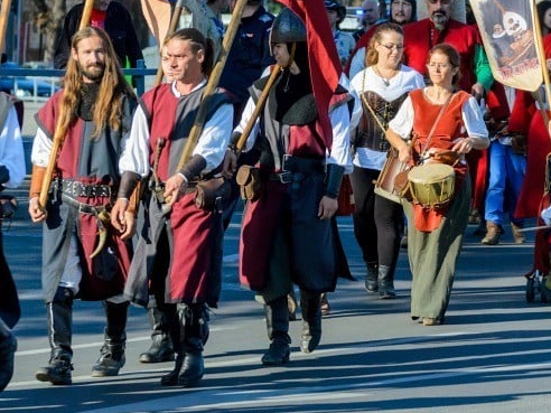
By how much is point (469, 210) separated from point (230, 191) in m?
2.59

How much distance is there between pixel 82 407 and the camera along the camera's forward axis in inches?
351

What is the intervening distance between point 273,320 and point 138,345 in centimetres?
111

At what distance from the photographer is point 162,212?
30.8 ft

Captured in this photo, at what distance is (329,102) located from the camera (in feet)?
34.9

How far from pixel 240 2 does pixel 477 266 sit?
5.34 meters

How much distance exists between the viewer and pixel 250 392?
9380mm

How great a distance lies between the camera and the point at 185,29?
956 centimetres

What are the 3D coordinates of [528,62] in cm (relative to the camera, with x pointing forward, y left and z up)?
(1292, -171, 98)

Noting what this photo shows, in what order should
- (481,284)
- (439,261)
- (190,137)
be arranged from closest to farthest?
(190,137)
(439,261)
(481,284)

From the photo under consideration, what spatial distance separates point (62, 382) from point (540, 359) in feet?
8.65

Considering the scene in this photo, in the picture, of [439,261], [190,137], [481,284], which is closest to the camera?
[190,137]

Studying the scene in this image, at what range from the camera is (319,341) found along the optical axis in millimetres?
11014

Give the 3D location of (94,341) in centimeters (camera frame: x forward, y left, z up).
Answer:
(1107, 105, -78)

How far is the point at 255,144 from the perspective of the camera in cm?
1037

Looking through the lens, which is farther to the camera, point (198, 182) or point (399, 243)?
point (399, 243)

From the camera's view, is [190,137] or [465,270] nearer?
[190,137]

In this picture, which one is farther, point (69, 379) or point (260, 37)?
point (260, 37)

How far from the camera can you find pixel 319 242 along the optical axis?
10.5 m

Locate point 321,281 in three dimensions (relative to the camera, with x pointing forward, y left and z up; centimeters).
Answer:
(1044, -25, -41)

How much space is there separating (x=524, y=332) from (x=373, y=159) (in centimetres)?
220

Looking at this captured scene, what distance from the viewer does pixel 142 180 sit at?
366 inches

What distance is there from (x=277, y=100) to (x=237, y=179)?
0.60m
